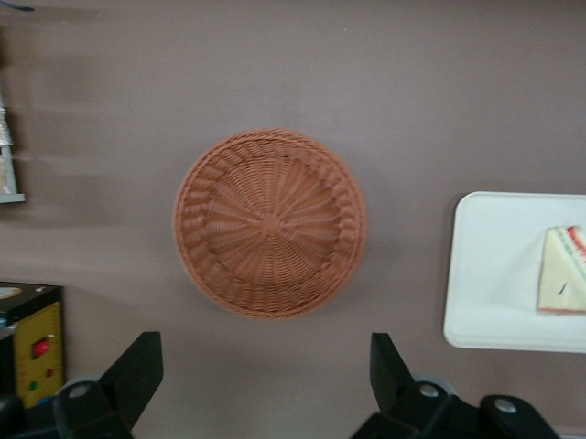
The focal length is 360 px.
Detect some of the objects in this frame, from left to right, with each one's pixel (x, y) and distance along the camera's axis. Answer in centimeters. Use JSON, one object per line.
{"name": "yellow black box", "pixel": [32, 365], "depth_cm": 55.1}
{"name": "brown wicker basket", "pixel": [271, 223], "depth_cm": 57.8}
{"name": "white rectangular tray", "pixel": [498, 238], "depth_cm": 57.8}

